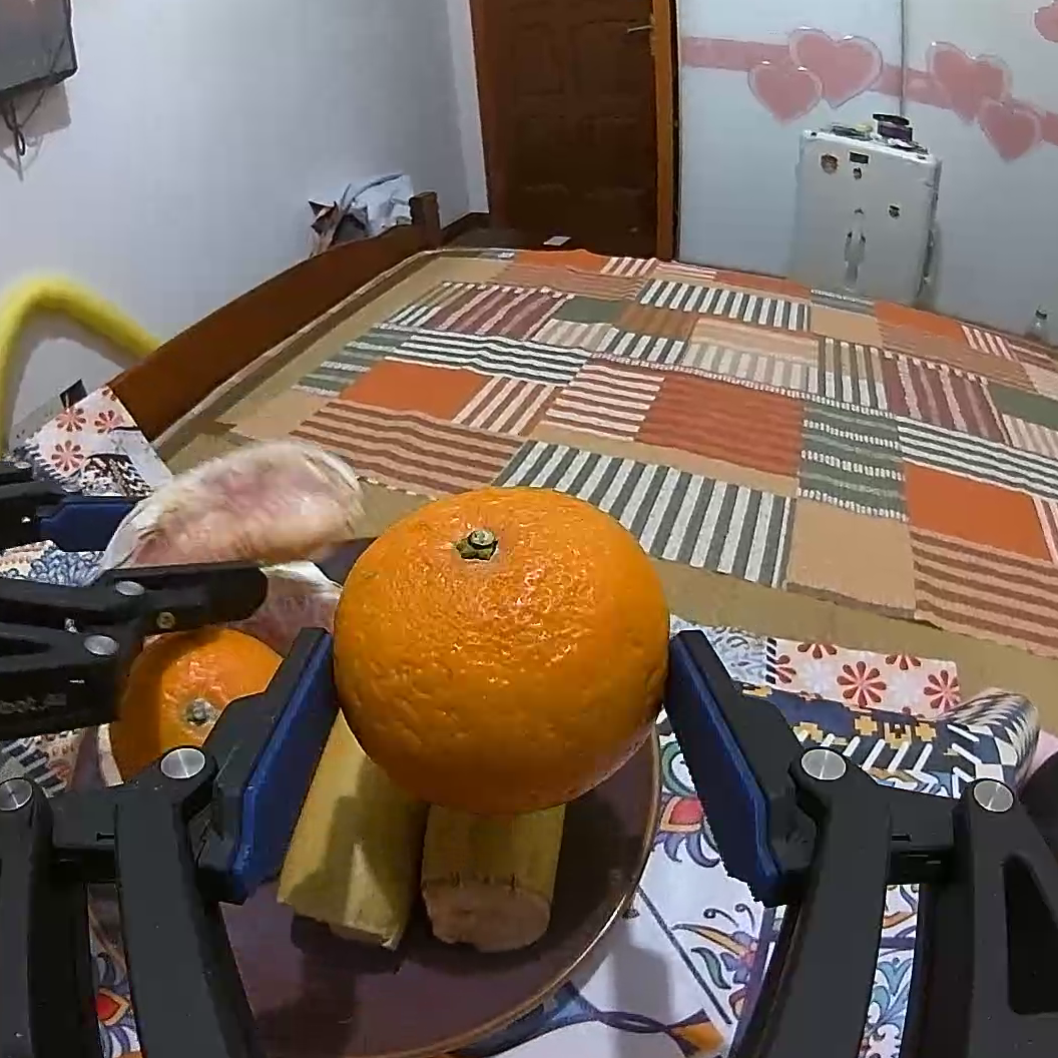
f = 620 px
Is the orange seen at (501, 628) to the left or right of the plate seen at (328, 999) in the image? Format: JSON
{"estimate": "right"}
Is the orange seen at (501, 628) thinner than 100 mm across? Format: JSON
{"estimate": true}
Which way, up or down in the image, would the orange seen at (501, 628) have to slide to end up at the plate seen at (328, 999)? Format: JSON
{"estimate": "down"}
